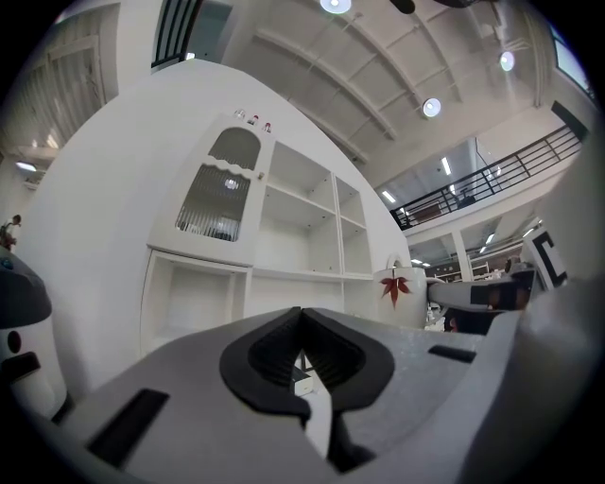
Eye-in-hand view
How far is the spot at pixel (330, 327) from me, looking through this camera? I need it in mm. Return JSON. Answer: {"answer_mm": 78}
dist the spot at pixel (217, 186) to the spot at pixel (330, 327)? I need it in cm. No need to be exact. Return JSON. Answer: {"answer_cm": 50}
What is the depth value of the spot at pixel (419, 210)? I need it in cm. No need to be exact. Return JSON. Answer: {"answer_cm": 450}
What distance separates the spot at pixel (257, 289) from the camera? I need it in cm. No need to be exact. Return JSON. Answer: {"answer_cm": 63}
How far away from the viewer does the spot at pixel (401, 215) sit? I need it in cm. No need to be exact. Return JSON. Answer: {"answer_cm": 455}
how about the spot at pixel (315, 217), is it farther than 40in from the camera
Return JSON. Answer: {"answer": false}
